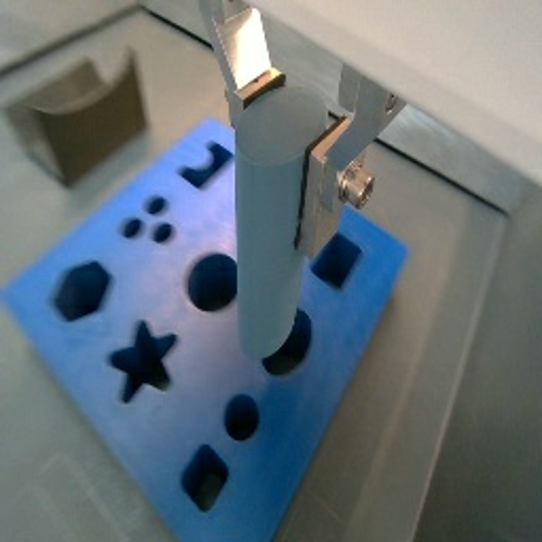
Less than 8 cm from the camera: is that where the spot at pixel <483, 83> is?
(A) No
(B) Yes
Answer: (B)
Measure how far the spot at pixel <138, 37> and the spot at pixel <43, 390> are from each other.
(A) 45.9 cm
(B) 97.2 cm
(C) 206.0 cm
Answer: (A)
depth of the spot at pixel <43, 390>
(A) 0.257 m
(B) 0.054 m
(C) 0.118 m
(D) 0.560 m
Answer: (A)
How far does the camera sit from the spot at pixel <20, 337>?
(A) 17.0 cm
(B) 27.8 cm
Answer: (B)
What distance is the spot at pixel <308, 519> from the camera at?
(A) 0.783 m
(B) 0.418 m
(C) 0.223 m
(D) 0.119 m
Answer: (C)
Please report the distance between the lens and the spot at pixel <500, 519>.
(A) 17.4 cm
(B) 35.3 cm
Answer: (A)
